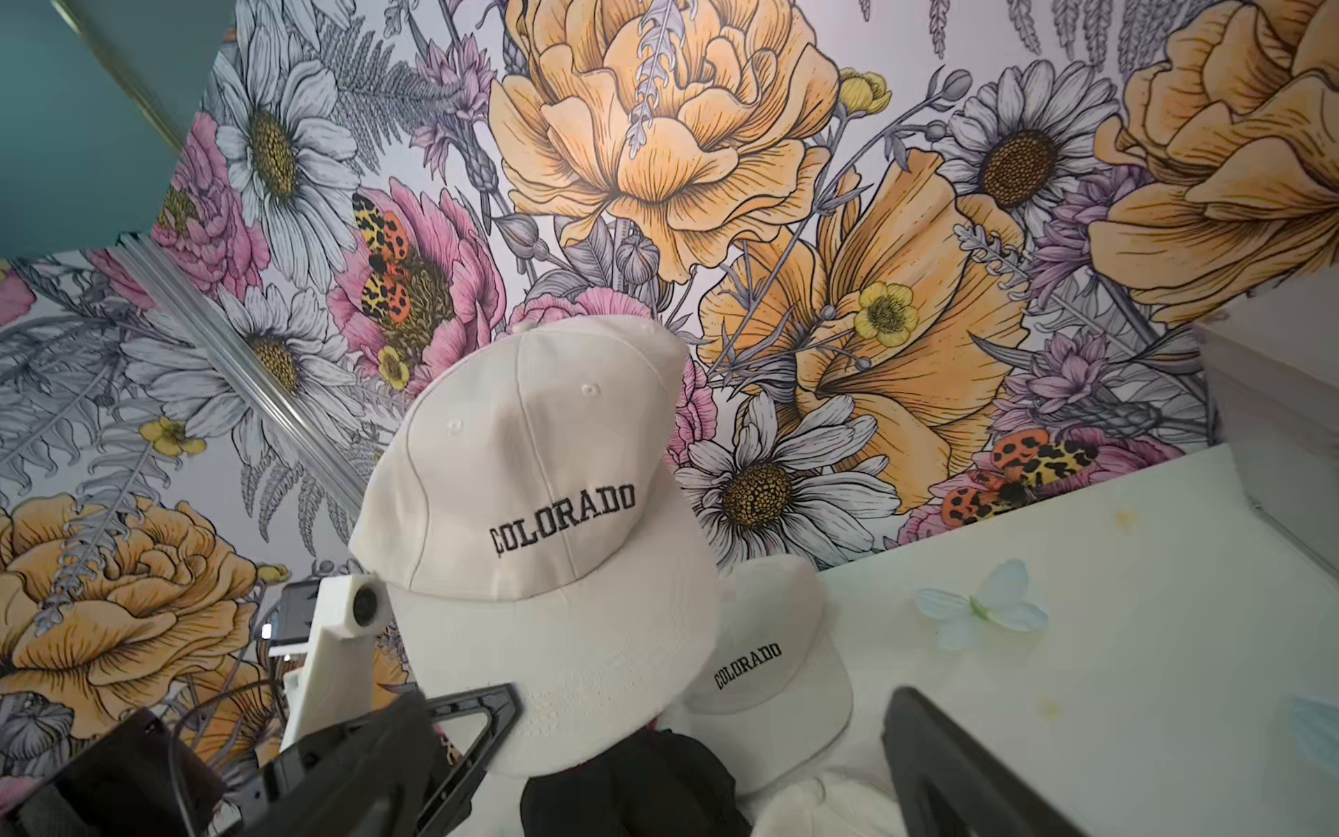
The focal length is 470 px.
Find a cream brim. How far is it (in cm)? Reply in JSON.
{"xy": [602, 646], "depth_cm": 24.1}
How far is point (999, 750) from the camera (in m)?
0.34
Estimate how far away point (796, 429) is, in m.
0.57
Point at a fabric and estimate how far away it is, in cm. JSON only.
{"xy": [657, 789], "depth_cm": 37.3}
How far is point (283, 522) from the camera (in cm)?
73.2
